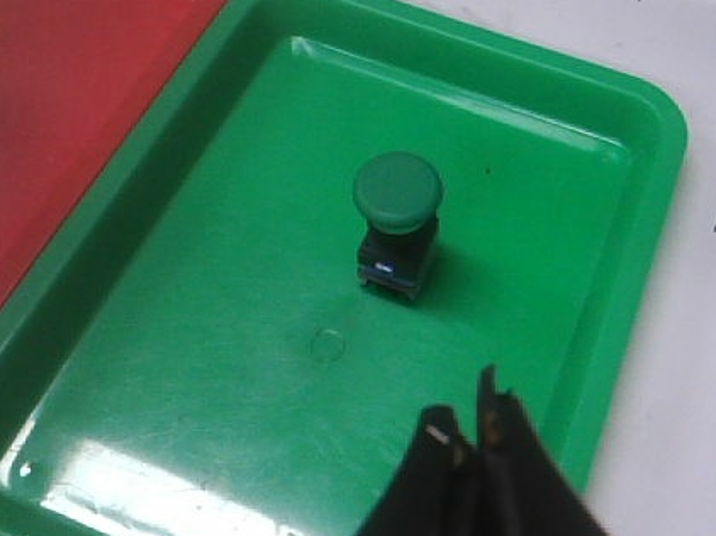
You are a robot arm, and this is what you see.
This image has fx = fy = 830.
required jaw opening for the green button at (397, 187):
4 cm
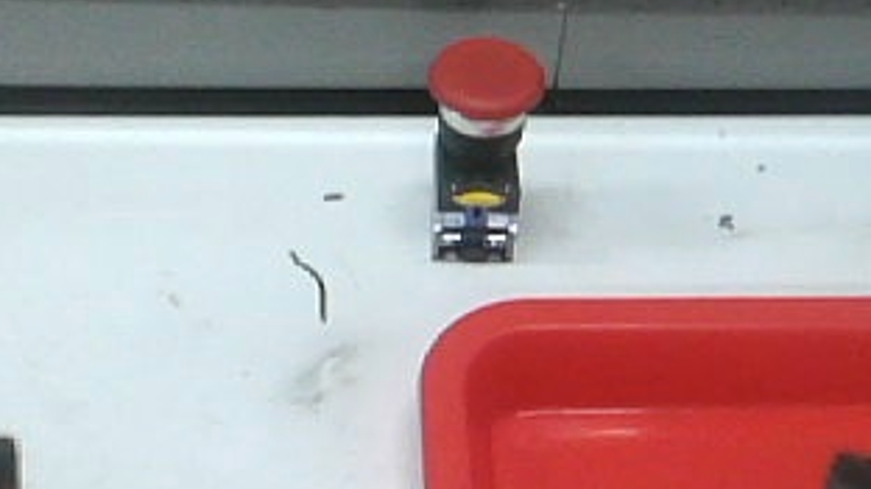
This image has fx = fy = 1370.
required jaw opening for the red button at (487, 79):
4 cm
